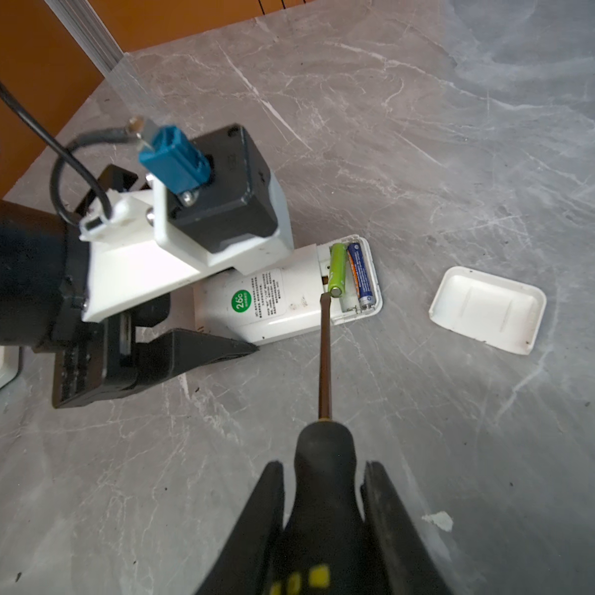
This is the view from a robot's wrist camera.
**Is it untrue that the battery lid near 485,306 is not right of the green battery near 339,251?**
yes

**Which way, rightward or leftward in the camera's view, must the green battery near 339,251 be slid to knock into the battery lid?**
rightward

